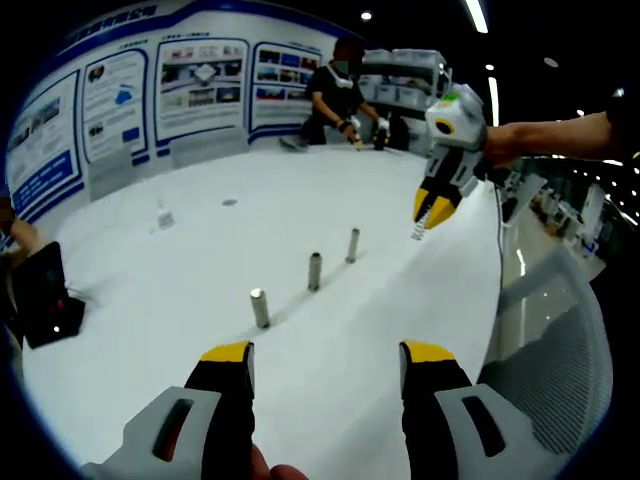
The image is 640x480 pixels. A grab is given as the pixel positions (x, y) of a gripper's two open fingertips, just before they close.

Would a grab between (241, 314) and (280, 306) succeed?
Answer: Yes

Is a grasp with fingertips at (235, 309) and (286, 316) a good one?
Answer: Yes

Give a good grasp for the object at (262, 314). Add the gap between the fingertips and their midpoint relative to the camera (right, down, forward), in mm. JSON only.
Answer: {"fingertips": [[241, 313], [280, 309]], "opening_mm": 43, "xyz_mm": [-68, 72, 216]}

